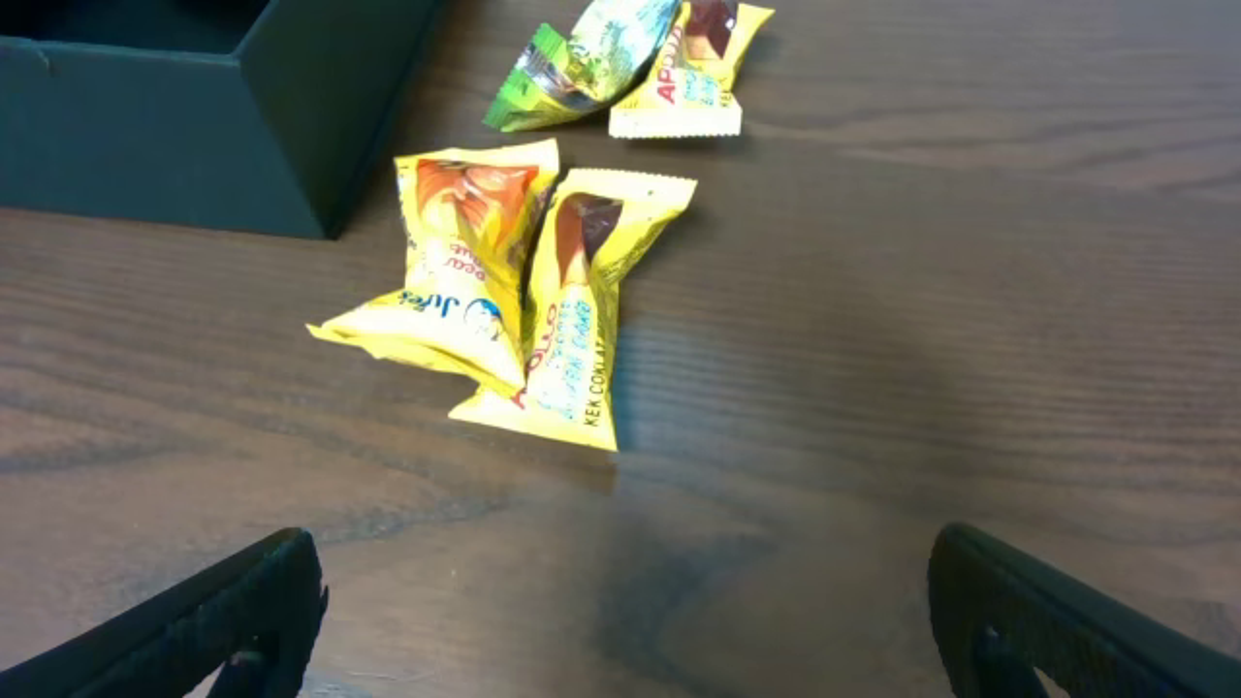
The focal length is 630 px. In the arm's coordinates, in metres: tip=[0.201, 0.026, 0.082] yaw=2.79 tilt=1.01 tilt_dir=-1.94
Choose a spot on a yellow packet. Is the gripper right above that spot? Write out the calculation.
Yellow packet: at (613, 206)
Going straight down, the gripper lands at: (606, 659)
Gap right in the picture: about 0.000 m
Gap up in the picture: about 0.140 m
Picture right, in the arm's axes = (cos(yaw), sin(yaw)) = (cos(2.79), sin(2.79)) = (-0.939, 0.344)
Picture up, in the arm's axes = (-sin(yaw), cos(yaw)) = (-0.344, -0.939)
Move = gap right * picture right + gap up * picture up = 0.000 * (-0.939, 0.344) + 0.140 * (-0.344, -0.939) = (-0.048, -0.131) m
Target = tip + move = (0.201, 0.026) + (-0.048, -0.131) = (0.153, -0.105) m
Distance to move = sqrt((-0.048)^2 + (-0.131)^2) = 0.140 m
Lined up (within 0.02 m)? 0.140 >= 0.02, so no
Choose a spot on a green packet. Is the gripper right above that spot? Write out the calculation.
Green packet: at (574, 70)
Going straight down, the gripper lands at: (606, 659)
Gap right in the picture: about -0.016 m
Gap up in the picture: about 0.213 m
Picture right, in the arm's axes = (cos(yaw), sin(yaw)) = (cos(2.79), sin(2.79)) = (-0.939, 0.344)
Picture up, in the arm's axes = (-sin(yaw), cos(yaw)) = (-0.344, -0.939)
Move = gap right * picture right + gap up * picture up = -0.016 * (-0.939, 0.344) + 0.213 * (-0.344, -0.939) = (-0.058, -0.206) m
Target = tip + move = (0.201, 0.026) + (-0.058, -0.206) = (0.143, -0.180) m
Distance to move = sqrt((-0.058)^2 + (-0.206)^2) = 0.214 m
Lined up (within 0.02 m)? 0.214 >= 0.02, so no
